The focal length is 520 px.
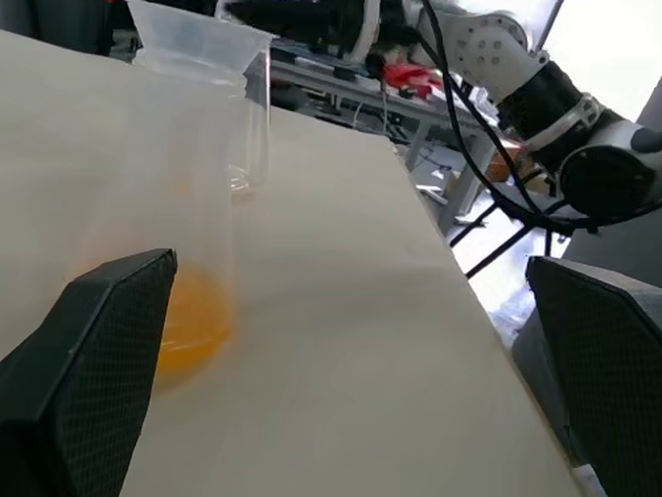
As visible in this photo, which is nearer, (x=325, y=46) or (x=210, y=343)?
(x=210, y=343)

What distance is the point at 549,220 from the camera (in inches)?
17.27

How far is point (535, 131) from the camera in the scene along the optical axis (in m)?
0.42

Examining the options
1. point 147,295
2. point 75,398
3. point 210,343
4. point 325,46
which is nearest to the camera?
point 75,398

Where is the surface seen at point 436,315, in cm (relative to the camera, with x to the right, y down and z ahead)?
(7.3, 4.6, 36.7)

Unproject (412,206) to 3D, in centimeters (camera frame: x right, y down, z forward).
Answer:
(8.7, -4.5, 56.2)

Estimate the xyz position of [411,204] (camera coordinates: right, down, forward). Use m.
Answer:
(0.086, -0.048, 0.571)

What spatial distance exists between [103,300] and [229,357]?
7.67 inches

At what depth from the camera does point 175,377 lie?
0.24 m

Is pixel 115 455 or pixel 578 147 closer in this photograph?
pixel 115 455

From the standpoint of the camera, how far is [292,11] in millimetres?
375

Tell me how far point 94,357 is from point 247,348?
208 mm

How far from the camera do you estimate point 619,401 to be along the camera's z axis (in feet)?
0.24

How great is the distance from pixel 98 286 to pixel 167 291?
25 mm

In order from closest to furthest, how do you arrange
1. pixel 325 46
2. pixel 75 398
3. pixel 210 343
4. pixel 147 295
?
1. pixel 75 398
2. pixel 147 295
3. pixel 210 343
4. pixel 325 46

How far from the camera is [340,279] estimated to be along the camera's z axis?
14.57 inches

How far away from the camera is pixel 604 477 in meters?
0.08

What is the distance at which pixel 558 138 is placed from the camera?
0.41 metres

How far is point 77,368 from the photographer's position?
0.199 ft

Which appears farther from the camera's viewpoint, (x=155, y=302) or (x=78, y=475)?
(x=155, y=302)

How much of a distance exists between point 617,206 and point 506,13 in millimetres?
169

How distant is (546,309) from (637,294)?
0.079 feet

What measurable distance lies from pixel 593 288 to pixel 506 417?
0.760 ft
